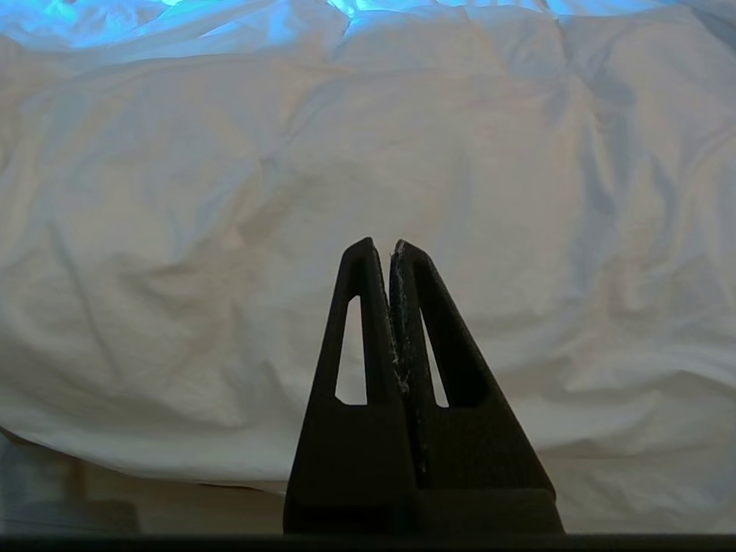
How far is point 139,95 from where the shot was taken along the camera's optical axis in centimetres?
50.5

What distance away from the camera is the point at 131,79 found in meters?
0.525

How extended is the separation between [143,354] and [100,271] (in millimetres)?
79

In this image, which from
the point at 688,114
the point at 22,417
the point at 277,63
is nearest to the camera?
the point at 22,417

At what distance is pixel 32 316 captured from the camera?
419mm

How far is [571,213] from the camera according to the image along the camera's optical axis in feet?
1.404

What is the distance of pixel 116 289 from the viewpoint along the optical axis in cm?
40.9

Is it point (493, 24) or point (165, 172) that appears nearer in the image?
point (165, 172)

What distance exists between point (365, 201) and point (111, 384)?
10.86 inches

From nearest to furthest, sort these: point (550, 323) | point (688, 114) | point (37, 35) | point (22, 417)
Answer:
point (550, 323) → point (22, 417) → point (688, 114) → point (37, 35)

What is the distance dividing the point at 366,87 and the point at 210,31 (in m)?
0.303

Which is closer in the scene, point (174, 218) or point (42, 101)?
point (174, 218)

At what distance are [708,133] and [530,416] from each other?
316 millimetres

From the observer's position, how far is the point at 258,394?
1.459ft

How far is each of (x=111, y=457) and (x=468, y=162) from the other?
43.2 cm

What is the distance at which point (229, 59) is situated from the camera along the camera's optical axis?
585mm

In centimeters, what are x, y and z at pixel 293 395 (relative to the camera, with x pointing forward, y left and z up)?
(41.8, 6.3, -10.1)

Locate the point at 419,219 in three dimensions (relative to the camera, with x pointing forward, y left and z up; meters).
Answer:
(0.425, -0.044, 0.048)

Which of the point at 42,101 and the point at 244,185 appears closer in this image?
the point at 244,185

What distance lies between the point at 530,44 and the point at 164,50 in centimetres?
46.7

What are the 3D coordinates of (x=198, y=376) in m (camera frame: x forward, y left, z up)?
(0.437, 0.151, -0.090)

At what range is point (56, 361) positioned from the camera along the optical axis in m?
0.424

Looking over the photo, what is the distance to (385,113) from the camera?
0.473 metres
